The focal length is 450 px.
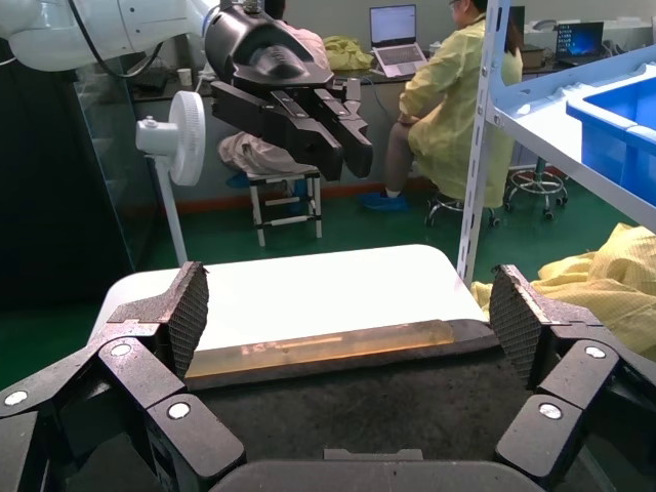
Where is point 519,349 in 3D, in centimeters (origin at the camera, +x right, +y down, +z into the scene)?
(5.5, 3.0, 12.8)

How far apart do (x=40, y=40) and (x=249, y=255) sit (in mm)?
1898

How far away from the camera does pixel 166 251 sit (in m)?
2.391

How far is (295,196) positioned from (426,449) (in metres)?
2.167

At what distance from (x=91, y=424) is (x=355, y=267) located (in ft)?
2.241

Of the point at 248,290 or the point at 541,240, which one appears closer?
the point at 248,290

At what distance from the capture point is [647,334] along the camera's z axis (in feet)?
1.894

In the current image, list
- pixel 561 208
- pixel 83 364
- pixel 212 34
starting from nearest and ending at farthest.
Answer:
pixel 83 364 < pixel 212 34 < pixel 561 208

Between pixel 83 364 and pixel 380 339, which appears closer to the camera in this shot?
pixel 83 364

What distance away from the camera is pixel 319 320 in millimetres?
652

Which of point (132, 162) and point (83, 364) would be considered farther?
point (132, 162)

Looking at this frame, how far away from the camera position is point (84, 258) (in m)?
1.864

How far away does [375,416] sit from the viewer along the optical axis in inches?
19.49

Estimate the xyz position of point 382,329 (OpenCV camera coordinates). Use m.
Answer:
(0.074, 0.114, 0.609)

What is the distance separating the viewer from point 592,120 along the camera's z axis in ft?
1.273

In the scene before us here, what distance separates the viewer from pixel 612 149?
392 mm

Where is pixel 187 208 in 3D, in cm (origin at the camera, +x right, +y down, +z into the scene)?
(-87.1, -23.0, 275.9)

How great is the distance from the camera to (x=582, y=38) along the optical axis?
8.570ft

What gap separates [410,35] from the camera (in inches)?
104.01

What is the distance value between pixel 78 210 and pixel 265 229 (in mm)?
1043

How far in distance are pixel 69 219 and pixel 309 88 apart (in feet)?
5.747

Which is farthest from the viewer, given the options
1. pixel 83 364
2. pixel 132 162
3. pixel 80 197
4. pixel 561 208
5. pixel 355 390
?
pixel 561 208

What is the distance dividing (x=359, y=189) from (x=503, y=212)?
895 mm
